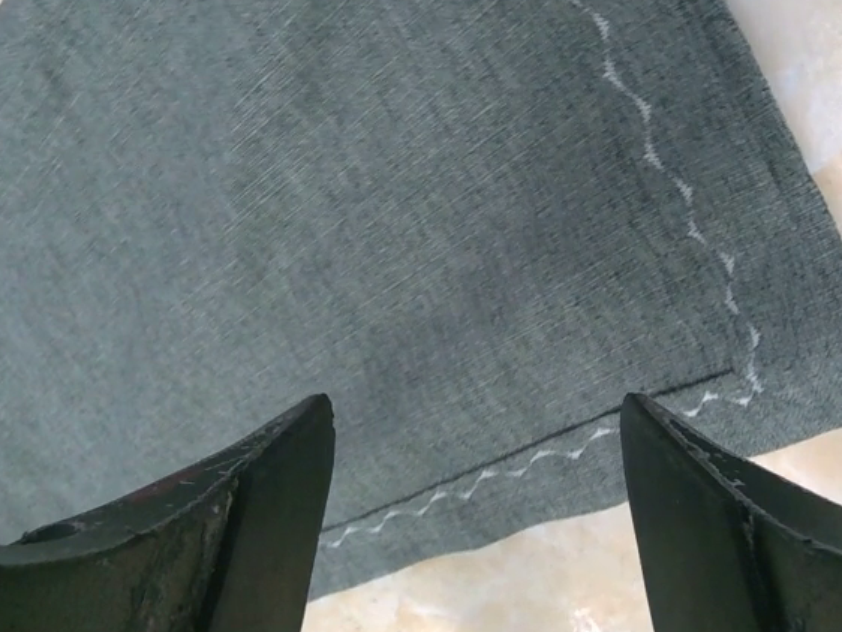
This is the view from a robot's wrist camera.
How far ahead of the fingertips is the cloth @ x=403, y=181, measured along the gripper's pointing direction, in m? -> 0.076
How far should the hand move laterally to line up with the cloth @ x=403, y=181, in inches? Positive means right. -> -0.9
